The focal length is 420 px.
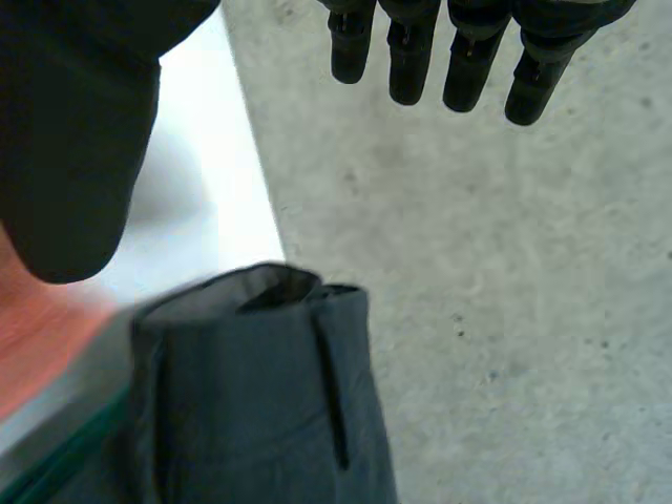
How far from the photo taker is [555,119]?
0.467m

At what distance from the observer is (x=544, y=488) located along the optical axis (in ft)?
1.941

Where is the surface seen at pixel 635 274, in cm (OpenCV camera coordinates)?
(37.0, 3.2, 49.9)

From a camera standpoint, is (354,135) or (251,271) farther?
(354,135)

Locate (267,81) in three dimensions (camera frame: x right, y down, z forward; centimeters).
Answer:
(-7.9, -20.3, 49.9)

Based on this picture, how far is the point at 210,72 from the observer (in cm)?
41.1

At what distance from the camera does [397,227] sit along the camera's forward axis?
1.721 feet

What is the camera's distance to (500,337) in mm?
543

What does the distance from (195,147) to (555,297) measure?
45.8 cm

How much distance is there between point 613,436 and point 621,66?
1.546ft

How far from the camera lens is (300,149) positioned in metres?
0.516

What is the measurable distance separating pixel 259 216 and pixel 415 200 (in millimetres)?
191

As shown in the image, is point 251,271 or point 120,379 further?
point 251,271

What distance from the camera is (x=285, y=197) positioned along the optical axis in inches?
21.03

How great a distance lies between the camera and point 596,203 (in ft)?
1.590

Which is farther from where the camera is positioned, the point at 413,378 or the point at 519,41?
the point at 413,378

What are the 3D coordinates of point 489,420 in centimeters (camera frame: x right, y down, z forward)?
(22.1, 24.1, 57.6)

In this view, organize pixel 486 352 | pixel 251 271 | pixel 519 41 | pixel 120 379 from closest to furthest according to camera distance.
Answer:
pixel 120 379
pixel 251 271
pixel 519 41
pixel 486 352

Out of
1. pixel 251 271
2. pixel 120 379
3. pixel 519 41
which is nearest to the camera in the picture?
pixel 120 379

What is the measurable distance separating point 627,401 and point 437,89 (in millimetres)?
475

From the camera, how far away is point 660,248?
487 millimetres

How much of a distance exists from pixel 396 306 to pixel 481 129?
24.3 centimetres

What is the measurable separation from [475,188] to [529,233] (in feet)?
0.289
